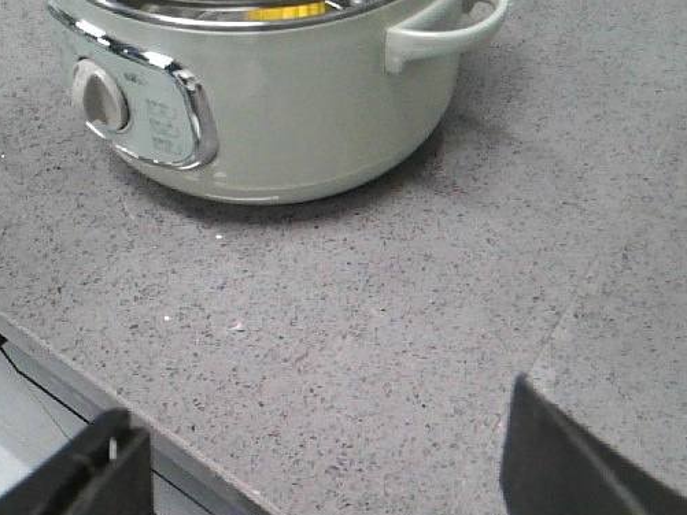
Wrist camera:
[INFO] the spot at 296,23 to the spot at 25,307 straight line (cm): 22
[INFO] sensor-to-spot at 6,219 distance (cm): 41
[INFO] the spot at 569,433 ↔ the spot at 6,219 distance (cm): 40
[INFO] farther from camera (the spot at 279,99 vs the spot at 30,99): spot at 30,99
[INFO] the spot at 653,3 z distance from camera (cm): 56
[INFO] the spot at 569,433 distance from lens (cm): 10
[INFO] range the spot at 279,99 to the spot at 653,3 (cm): 39
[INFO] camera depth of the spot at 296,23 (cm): 31
